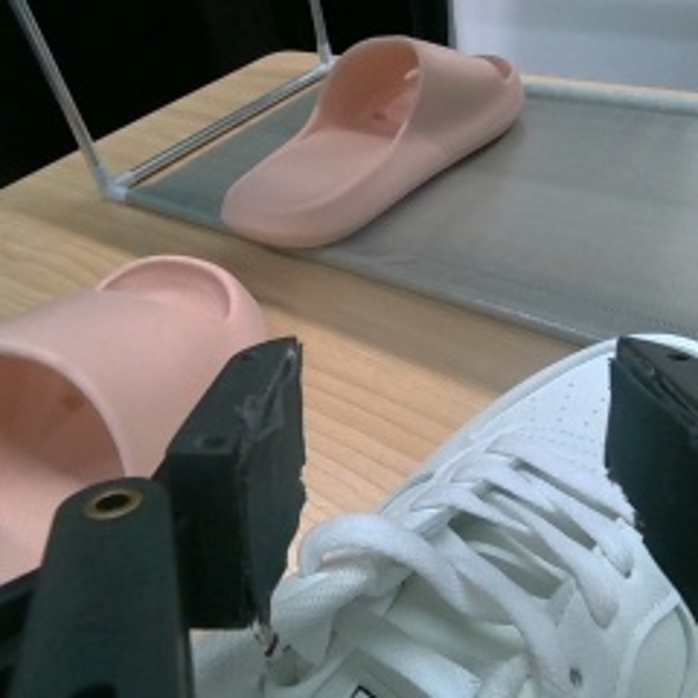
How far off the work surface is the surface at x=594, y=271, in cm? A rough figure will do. 0 cm
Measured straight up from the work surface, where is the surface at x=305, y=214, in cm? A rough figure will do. 3 cm
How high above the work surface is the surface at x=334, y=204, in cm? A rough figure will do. 3 cm
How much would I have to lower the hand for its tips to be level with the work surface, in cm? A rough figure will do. 13 cm
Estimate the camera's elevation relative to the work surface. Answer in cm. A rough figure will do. 21 cm
